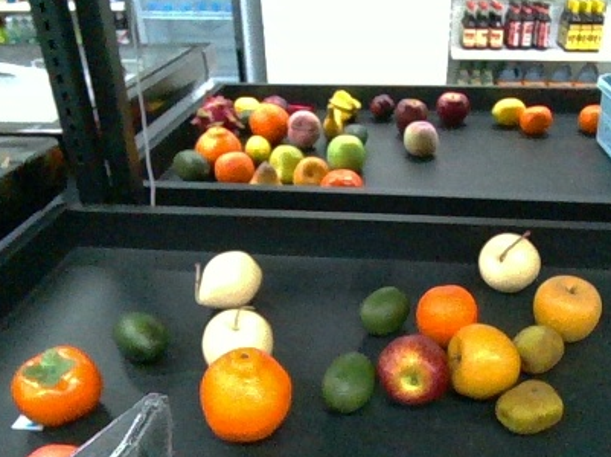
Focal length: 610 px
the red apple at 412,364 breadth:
0.08 meters
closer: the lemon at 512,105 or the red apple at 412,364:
the red apple
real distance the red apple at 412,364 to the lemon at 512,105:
1.55 meters
